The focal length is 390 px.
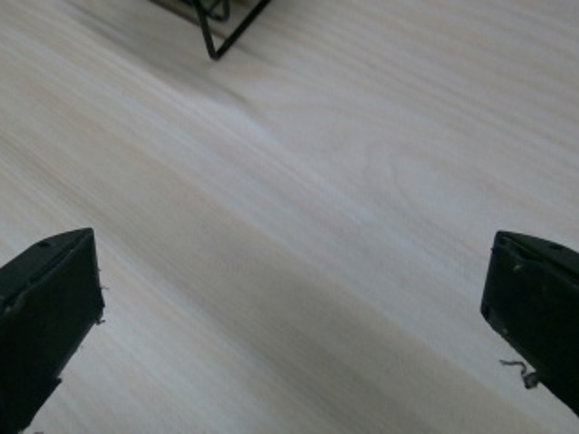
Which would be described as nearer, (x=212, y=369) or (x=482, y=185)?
(x=212, y=369)

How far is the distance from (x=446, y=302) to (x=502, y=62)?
13.4cm

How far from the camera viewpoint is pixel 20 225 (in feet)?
0.638

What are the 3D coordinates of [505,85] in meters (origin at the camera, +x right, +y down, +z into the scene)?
(0.112, -0.068, 0.214)

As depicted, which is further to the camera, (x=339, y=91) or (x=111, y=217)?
(x=339, y=91)

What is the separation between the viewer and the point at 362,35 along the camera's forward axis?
0.745 ft

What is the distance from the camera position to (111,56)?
0.746 ft

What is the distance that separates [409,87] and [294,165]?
0.249 ft

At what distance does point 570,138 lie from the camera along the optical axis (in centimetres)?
20.4

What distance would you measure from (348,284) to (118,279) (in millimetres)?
109

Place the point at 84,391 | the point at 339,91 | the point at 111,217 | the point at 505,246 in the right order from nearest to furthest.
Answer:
the point at 505,246
the point at 84,391
the point at 111,217
the point at 339,91

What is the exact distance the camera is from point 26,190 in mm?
201

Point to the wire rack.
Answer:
[207,29]

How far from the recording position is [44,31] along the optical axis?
0.236 metres

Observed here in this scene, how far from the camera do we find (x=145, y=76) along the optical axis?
0.728ft

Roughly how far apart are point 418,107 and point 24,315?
20.1cm

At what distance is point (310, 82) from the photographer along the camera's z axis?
21.8 centimetres

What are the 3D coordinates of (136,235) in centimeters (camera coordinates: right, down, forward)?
(-7.7, 1.0, 19.1)
